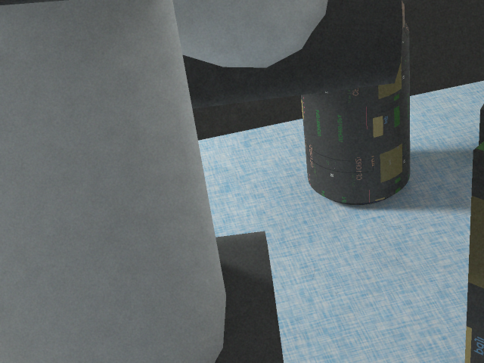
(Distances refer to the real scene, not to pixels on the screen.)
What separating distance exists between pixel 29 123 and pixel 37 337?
0.077 metres

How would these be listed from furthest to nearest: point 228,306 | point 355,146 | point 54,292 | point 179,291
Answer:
point 355,146
point 228,306
point 179,291
point 54,292

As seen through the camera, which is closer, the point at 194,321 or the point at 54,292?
the point at 54,292

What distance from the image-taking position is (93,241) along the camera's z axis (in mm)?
204

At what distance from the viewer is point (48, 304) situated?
217 millimetres

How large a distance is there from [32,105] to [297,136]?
0.611m

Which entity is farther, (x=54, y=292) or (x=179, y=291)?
(x=179, y=291)

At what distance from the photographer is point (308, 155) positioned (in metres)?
0.681

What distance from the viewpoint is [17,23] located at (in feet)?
0.505

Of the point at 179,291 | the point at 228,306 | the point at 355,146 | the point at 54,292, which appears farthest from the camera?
the point at 355,146

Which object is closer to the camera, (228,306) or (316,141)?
(228,306)

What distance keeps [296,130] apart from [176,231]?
22.01 inches

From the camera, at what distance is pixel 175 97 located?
204 mm

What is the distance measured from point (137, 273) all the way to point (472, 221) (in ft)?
0.762

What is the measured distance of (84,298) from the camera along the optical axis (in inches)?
8.56

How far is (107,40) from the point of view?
6.68 inches

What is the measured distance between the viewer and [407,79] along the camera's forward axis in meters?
0.644

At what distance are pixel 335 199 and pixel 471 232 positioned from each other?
10.33 inches

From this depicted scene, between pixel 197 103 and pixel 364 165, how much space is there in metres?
0.261

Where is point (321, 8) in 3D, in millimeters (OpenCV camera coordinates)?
(32, -70, 371)

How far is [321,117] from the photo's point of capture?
2.114ft

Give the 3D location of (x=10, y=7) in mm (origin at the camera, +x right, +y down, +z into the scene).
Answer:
(-38, -29, 151)

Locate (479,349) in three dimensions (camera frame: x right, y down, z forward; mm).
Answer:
(117, 83, 452)
